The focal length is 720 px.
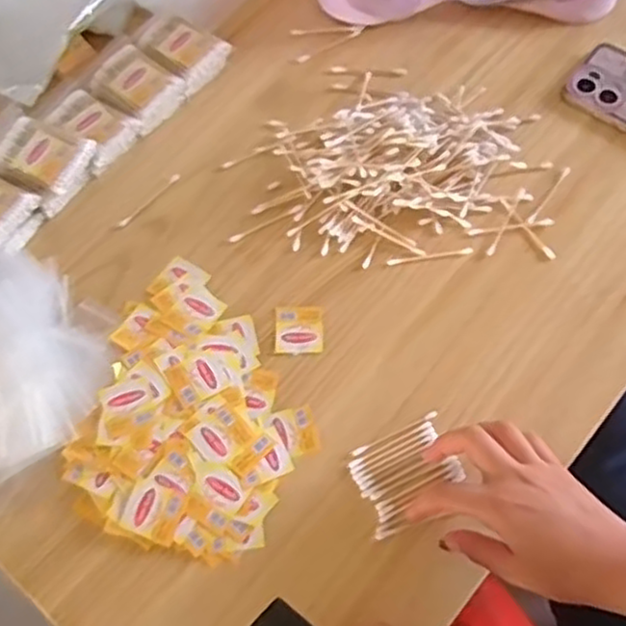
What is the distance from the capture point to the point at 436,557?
0.490m

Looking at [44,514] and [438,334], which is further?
[438,334]

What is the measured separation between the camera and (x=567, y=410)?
53.9 cm

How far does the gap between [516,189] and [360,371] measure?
220 millimetres

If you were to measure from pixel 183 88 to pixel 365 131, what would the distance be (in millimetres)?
181

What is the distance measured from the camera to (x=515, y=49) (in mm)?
699

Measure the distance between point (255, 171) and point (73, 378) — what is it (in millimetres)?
242

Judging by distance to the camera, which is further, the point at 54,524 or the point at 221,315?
the point at 221,315

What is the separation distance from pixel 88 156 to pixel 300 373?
26.3 cm

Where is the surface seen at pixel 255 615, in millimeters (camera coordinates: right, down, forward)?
(-40, 214, 489)

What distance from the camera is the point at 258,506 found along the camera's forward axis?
0.522 m

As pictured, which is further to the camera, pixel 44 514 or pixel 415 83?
pixel 415 83

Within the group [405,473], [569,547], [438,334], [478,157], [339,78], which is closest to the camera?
[569,547]

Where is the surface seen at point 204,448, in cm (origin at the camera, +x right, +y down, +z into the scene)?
(-8.2, 10.3, 53.3)

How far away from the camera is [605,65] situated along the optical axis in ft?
2.236

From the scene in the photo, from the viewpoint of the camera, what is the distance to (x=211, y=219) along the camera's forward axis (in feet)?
2.083

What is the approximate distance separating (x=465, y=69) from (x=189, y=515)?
482 mm

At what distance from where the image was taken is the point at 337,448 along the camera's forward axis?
0.541m

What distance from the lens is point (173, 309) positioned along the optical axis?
23.44 inches

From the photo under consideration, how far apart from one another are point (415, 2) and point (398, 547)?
20.33 inches

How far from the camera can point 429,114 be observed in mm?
639

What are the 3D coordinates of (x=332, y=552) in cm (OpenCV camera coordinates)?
(1.4, 17.5, 50.8)

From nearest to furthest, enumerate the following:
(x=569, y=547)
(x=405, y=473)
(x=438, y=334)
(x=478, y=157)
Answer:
1. (x=569, y=547)
2. (x=405, y=473)
3. (x=438, y=334)
4. (x=478, y=157)
